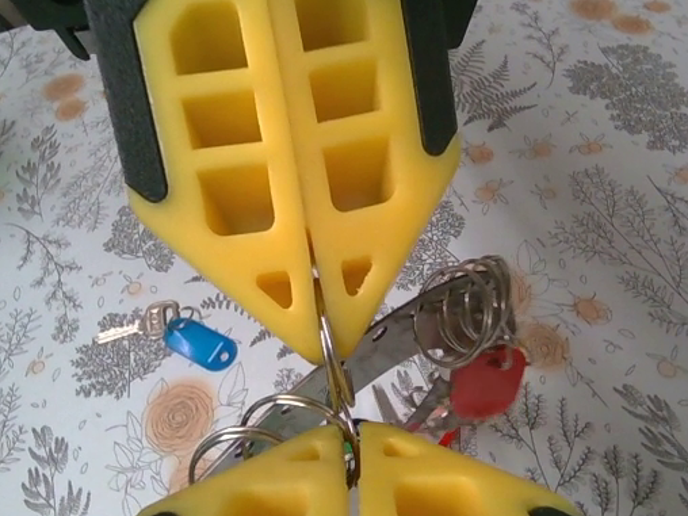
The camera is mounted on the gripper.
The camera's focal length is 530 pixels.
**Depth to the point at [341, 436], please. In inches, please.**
approx. 3.3 inches

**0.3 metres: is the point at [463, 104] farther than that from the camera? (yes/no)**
yes

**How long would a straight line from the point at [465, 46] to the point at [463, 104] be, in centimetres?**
approx. 8.0 centimetres

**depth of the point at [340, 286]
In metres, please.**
approx. 0.082 metres

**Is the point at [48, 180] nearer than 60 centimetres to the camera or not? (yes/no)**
yes

